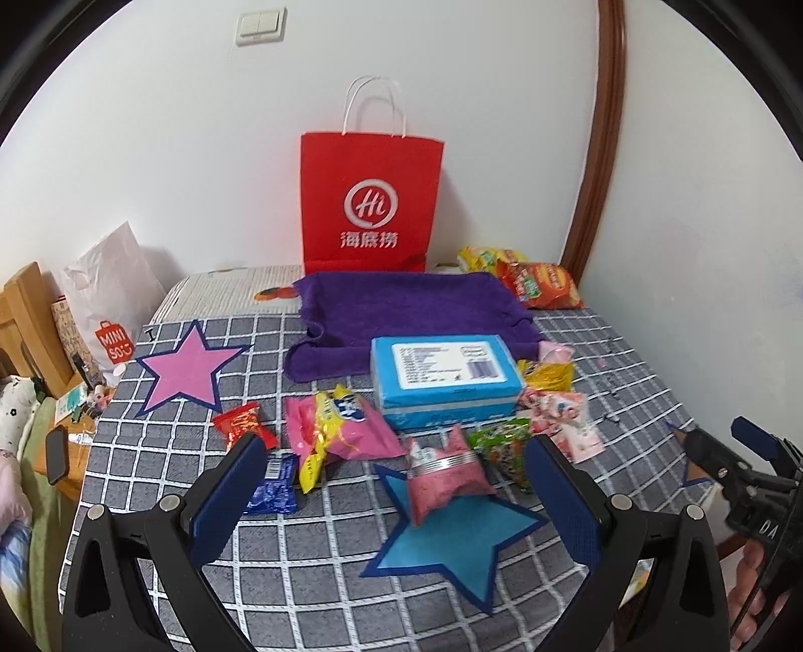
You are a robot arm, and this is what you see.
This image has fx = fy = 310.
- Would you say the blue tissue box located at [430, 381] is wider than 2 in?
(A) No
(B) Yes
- (B) Yes
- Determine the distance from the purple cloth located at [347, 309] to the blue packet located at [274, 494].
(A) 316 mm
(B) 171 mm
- (A) 316 mm
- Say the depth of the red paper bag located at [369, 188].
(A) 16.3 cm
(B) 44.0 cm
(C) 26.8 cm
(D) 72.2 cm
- (B) 44.0 cm
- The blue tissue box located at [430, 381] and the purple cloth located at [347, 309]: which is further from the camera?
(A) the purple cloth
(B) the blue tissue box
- (A) the purple cloth
